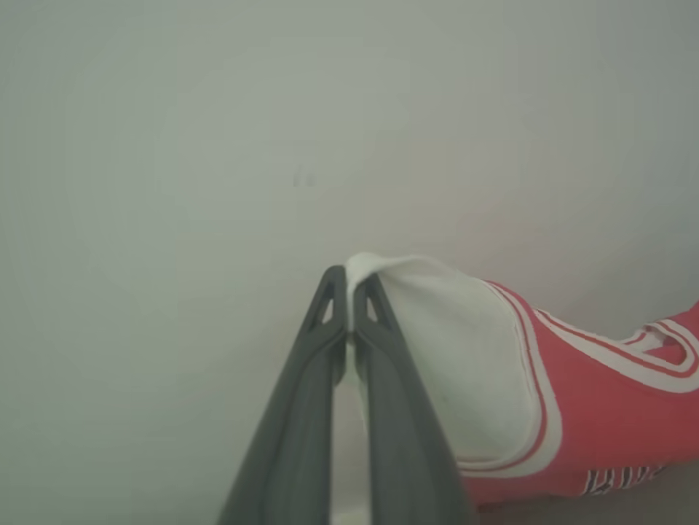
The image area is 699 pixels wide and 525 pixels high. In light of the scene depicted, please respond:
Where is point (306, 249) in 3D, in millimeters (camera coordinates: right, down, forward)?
(-37, -12, 311)

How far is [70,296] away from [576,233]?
18.28 inches

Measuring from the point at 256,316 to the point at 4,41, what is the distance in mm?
269

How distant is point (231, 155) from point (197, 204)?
1.88 inches

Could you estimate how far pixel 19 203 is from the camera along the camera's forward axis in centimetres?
26.7

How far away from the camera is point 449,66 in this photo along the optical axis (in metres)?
0.27

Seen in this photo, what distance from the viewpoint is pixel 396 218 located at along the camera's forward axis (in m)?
0.31

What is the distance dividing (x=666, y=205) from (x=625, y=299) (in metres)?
0.11

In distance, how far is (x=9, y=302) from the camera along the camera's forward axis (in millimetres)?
293

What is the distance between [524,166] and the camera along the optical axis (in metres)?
0.31

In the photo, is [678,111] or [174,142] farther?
[678,111]

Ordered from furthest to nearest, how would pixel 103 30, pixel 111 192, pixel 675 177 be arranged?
pixel 675 177
pixel 111 192
pixel 103 30

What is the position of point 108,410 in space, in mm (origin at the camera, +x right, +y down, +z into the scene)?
(-229, 142, 343)

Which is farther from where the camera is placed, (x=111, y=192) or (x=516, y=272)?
(x=516, y=272)

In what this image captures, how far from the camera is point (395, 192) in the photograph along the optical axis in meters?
0.30

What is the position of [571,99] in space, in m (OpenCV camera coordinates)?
(0.194, -0.142, 0.296)

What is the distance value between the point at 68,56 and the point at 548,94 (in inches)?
14.53

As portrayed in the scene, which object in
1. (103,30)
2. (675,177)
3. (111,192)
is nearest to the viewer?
(103,30)

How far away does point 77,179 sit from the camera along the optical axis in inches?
10.51

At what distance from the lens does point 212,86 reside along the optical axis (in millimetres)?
258

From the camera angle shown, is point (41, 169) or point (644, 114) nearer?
point (41, 169)

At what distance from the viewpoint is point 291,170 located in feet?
0.94
